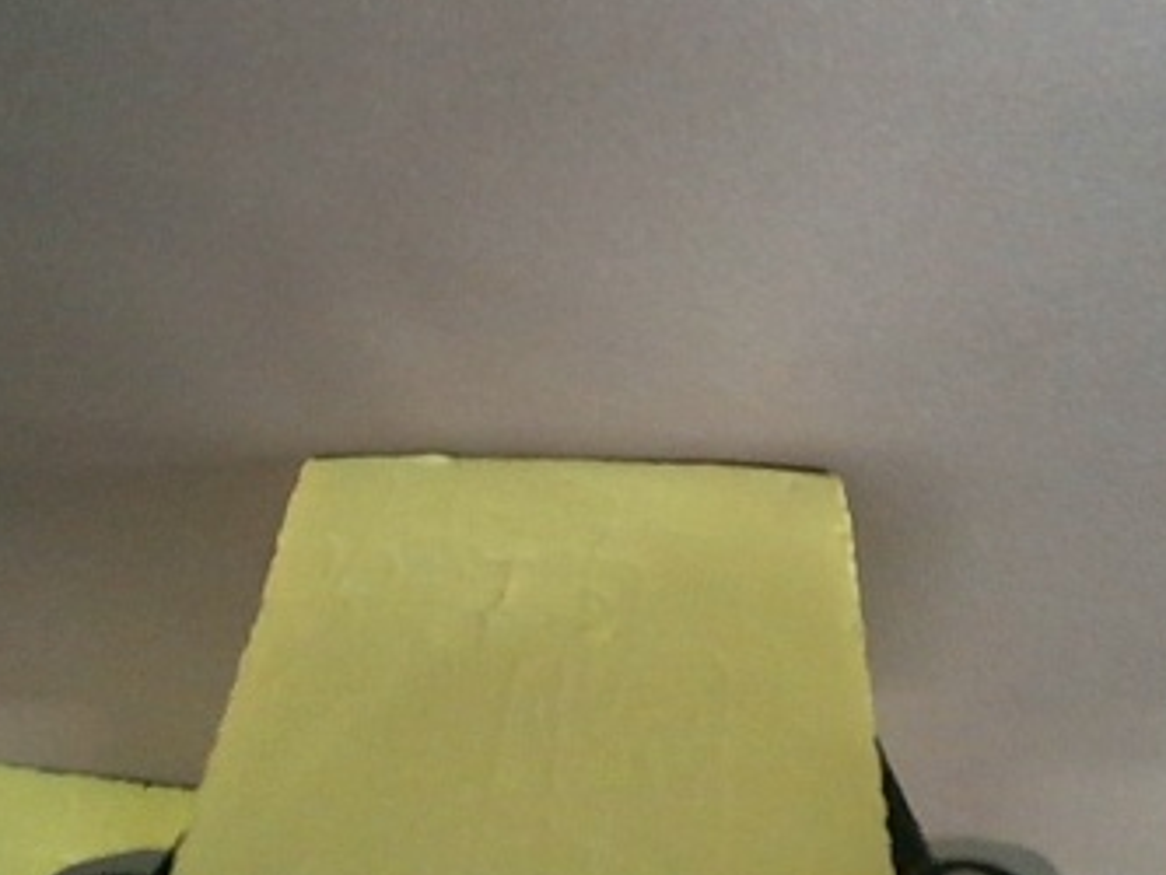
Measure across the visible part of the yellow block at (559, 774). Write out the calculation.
Actual span ≈ 5.8 cm
Opposite edges: (203, 777), (876, 773)
Span in pixels = √((876 - 203)² + (777 - 773)²) = 673 px
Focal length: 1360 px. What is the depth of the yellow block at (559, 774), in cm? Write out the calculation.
Distance from the camera = focal length × actual span / span in pixels = 1360 × 5.8 / 673 = 11.7 cm
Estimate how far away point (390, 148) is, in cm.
14.0
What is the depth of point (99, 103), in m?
0.138
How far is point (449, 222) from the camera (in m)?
0.144
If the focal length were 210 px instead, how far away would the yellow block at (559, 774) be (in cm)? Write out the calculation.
Distance from the camera = focal length × actual span / span in pixels = 210 × 5.8 / 673 = 1.8 cm
